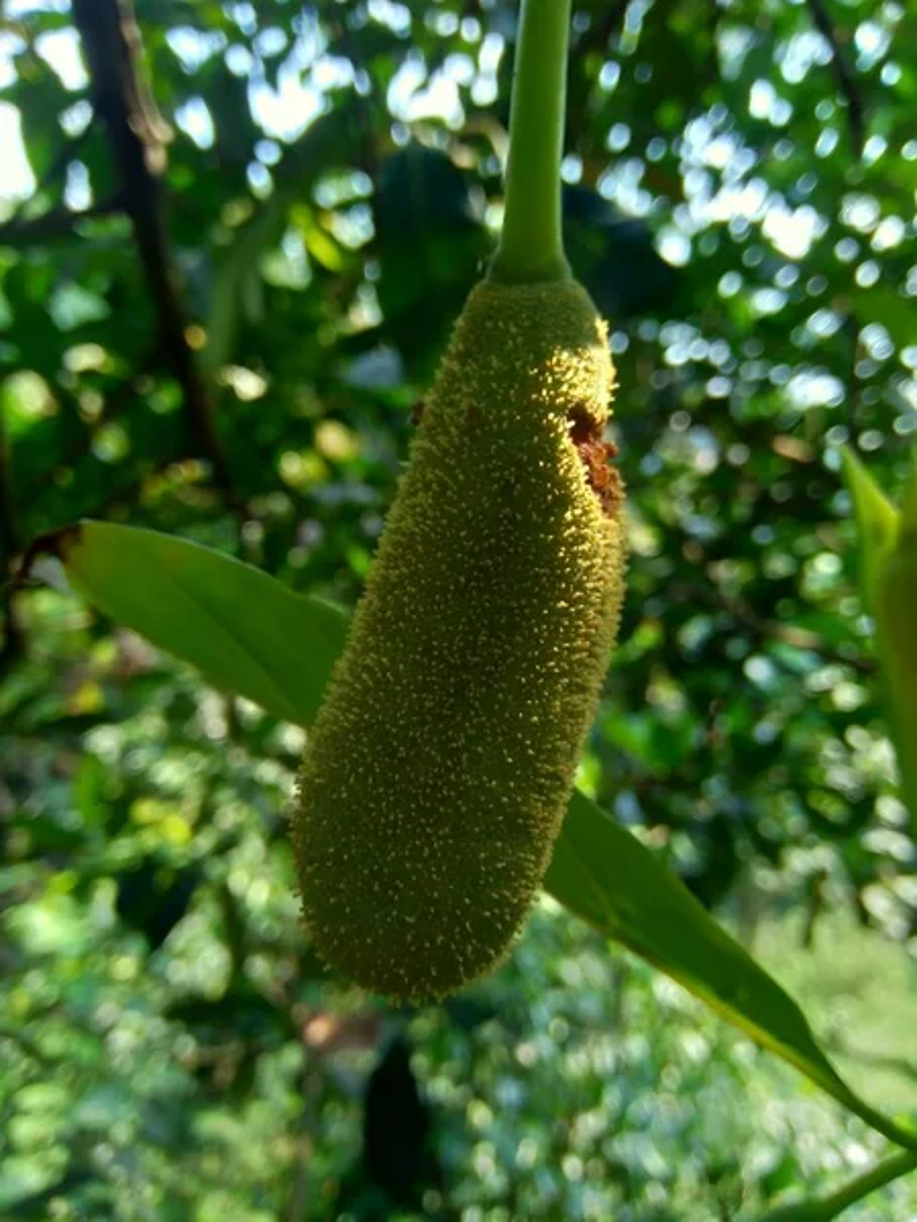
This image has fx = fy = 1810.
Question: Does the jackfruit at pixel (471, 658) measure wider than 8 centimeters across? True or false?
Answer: False.

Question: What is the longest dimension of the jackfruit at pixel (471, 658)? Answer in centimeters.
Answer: 9.9 centimeters.

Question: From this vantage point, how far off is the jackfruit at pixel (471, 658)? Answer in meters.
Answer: 0.242 meters.

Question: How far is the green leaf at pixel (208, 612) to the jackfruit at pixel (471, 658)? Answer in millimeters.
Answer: 66 millimeters.

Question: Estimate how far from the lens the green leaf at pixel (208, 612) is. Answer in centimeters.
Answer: 29.3 centimeters.

